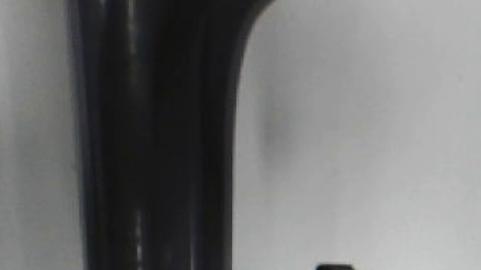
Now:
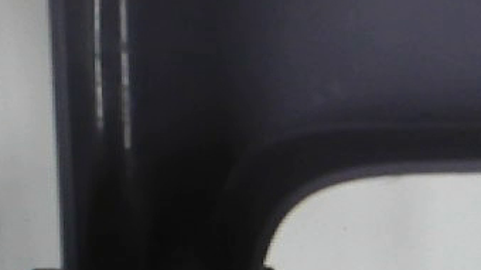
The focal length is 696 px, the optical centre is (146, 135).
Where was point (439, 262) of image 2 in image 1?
out of view
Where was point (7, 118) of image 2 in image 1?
out of view
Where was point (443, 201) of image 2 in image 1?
out of view
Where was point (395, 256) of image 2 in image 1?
out of view
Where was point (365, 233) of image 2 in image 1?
out of view
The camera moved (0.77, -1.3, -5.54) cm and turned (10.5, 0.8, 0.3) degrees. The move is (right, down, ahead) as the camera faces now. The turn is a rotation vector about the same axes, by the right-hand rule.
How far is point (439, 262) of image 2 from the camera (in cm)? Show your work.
In image 1: out of view, so can't triangulate
Depth by eye ≈ 23.2 cm
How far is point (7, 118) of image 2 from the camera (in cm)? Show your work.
In image 1: out of view, so can't triangulate
Depth by eye ≈ 20.7 cm
